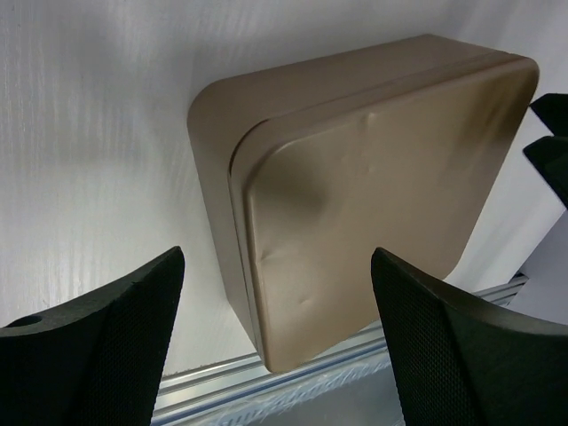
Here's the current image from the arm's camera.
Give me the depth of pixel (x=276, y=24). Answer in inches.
6.6in
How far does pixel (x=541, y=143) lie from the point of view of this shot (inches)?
6.5in
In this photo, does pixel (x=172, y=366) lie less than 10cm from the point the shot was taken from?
No
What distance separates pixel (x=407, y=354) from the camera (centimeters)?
11.0cm
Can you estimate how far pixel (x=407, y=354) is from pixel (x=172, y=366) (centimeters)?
22.4cm
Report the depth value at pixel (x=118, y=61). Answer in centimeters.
14.3cm
